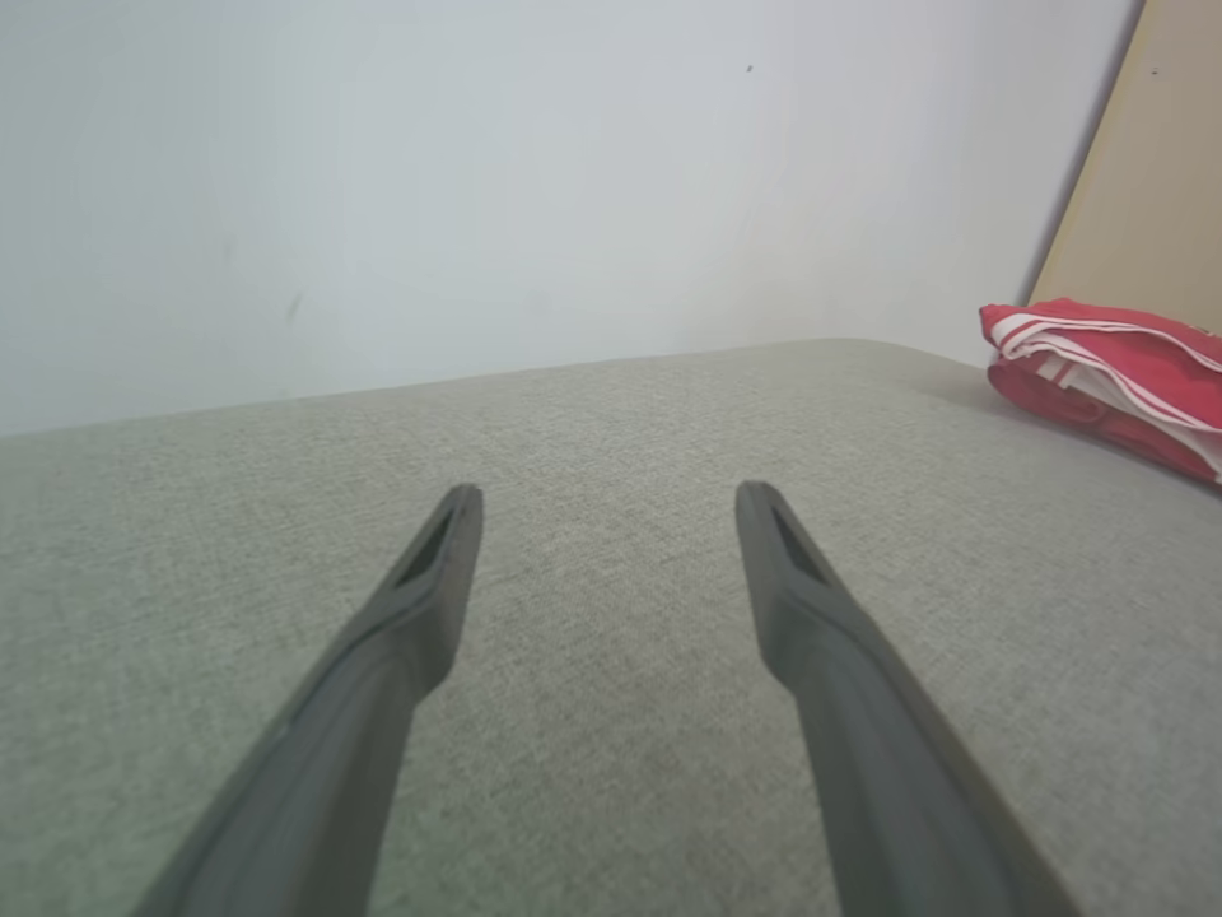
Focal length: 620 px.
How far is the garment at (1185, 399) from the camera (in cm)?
27.7
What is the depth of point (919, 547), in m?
0.183
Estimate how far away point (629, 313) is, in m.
0.574
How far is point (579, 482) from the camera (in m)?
0.189
